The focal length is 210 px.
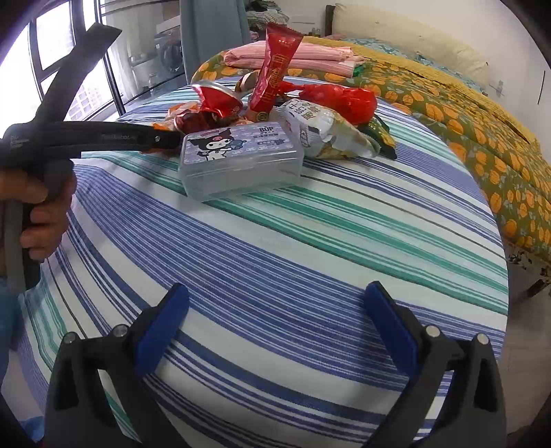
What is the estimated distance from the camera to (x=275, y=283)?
0.379 ft

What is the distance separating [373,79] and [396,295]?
487mm

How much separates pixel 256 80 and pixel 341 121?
119 mm

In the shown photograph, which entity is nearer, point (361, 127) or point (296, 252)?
point (296, 252)

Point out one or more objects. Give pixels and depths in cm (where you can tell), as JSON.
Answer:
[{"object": "orange-flowered cover", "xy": [464, 114]}, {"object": "striped cloth", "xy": [310, 248], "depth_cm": 12.9}, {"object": "pale snack bag", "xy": [323, 132], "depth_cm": 14.2}, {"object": "cartoon lid", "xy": [238, 159], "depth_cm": 13.5}, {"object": "red bag", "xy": [340, 98], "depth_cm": 17.0}, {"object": "upright red packet", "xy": [275, 72], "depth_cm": 17.1}]

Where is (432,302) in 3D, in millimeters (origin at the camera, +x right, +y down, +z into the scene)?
(101, 48, 101)

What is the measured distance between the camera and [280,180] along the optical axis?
0.512ft

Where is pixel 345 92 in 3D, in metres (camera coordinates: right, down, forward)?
(0.069, -0.133, 0.168)

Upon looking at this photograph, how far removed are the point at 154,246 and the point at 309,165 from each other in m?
0.14

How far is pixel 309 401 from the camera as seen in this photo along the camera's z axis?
0.246ft

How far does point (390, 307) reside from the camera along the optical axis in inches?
3.20

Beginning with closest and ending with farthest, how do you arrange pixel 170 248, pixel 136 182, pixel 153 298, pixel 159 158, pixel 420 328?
pixel 420 328, pixel 153 298, pixel 170 248, pixel 136 182, pixel 159 158

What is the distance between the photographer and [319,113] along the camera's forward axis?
0.15 meters

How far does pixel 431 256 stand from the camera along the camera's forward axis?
0.399ft

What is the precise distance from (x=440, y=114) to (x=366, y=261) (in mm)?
446

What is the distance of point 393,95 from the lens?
334 millimetres

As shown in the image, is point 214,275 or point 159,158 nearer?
point 214,275

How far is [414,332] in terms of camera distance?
0.06 metres
